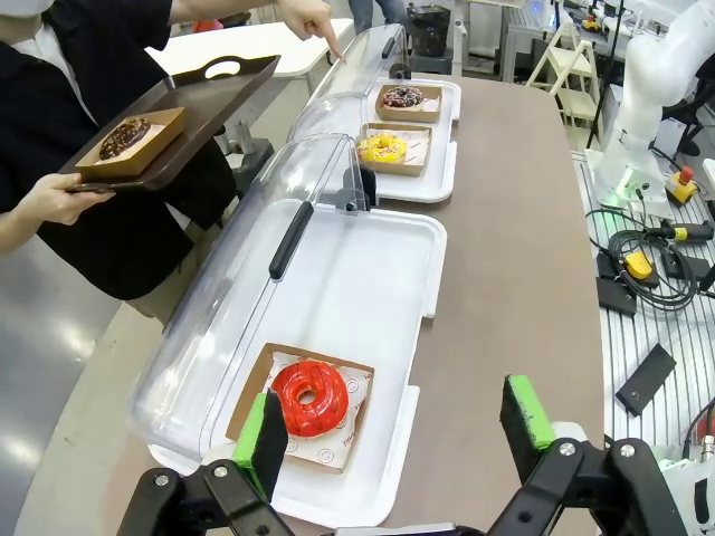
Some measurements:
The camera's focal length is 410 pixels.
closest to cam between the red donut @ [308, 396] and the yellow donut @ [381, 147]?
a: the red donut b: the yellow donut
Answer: a
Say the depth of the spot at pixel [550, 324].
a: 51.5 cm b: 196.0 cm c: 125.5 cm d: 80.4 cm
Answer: a
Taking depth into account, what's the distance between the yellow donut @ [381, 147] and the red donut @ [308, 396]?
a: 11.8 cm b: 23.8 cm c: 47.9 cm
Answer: c
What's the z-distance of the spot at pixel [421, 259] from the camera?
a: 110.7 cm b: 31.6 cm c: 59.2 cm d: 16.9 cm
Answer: c
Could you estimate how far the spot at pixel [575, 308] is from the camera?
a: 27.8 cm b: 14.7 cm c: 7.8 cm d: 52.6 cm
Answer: d
